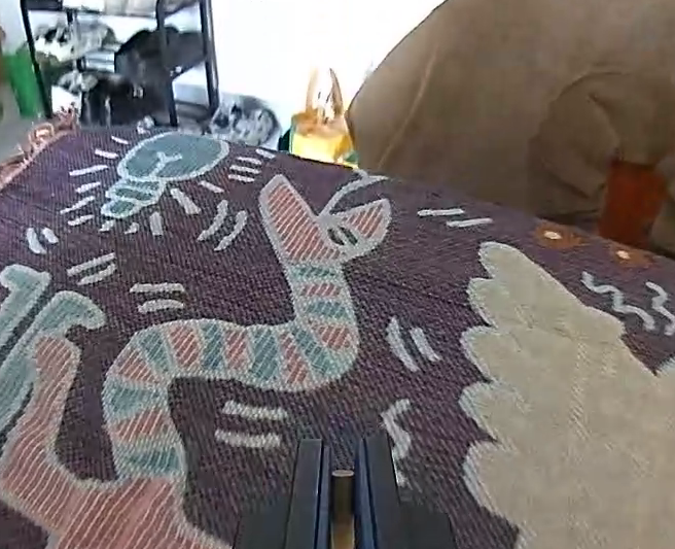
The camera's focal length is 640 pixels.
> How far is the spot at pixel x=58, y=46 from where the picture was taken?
Close to 6.1ft.
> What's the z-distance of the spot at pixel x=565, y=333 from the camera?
Around 1.1ft.
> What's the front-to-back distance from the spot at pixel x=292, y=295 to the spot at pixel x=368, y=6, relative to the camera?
It's 4.1ft deeper.
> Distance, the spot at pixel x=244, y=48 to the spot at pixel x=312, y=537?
Around 6.3ft, point to point.
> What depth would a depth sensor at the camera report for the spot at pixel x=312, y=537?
It's roughly 0.3ft from the lens.
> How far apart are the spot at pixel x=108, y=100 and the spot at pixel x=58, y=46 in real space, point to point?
0.9ft
